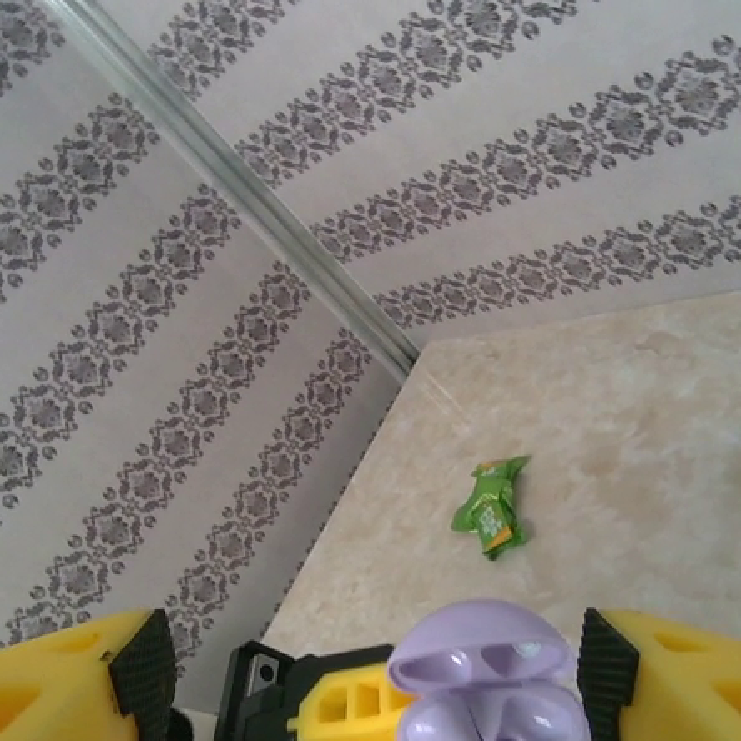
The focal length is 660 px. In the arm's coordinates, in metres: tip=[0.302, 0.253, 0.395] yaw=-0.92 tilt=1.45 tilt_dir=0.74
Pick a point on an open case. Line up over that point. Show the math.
Open case: pixel (483, 715)
Going straight down, the gripper lands: below the picture
Error right in the picture ≈ -0.026 m
Error up in the picture ≈ 0.031 m
Picture right, in the arm's axes = (cos(yaw), sin(yaw)) = (cos(-0.92), sin(-0.92)) = (0.606, -0.796)
Picture up, in the arm's axes = (-sin(yaw), cos(yaw)) = (0.796, 0.606)
Move = error right × picture right + error up × picture up = -0.026 × (0.606, -0.796) + 0.031 × (0.796, 0.606) = (0.009, 0.039) m
Goal = tip + move = (0.302, 0.253) + (0.009, 0.039) = (0.311, 0.292) m
Length of the move = √(0.009² + 0.039²) = 0.040 m
Lined up to begin with (within 0.02 m)? 0.040 ≥ 0.02, so no
